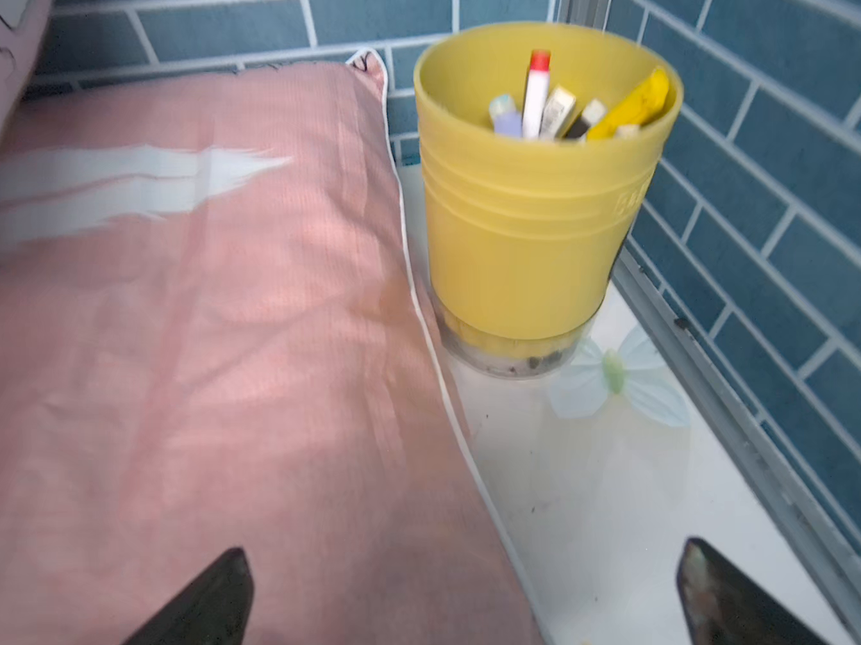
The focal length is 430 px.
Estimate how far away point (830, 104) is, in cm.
22.4
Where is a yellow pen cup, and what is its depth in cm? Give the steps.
Position in the image: (531, 218)
Edges: (419, 133), (634, 217)
Size in the image = sqrt((634 - 419)**2 + (217 - 133)**2) = 231 px
Physical size ~ 10.2 cm
Depth = focal length * physical size / size in the image = 430 * 10.2 / 231 = 19.0 cm
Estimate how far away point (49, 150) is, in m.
0.257
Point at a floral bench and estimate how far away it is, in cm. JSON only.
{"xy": [597, 517], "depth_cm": 23.3}
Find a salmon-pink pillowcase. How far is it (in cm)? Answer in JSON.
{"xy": [230, 383], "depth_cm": 17.5}
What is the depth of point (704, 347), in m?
0.352
